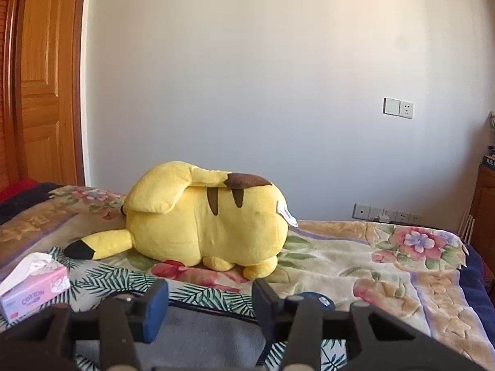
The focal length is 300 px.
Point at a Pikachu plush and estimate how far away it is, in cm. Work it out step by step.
Location: (188, 214)
Edge pixels: (178, 260), (189, 164)
Size in pixels = sqrt((189 - 178)^2 + (260 - 164)^2) = 97 px
True size ≈ 21.4 cm
Depth = focal length * true size / size in pixels = 300 * 21.4 / 97 = 66.2 cm
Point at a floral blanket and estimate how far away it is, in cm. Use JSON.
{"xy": [403, 269], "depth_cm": 63.4}
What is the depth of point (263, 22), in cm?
128.2
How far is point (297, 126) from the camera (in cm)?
143.3
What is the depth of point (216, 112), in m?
1.535
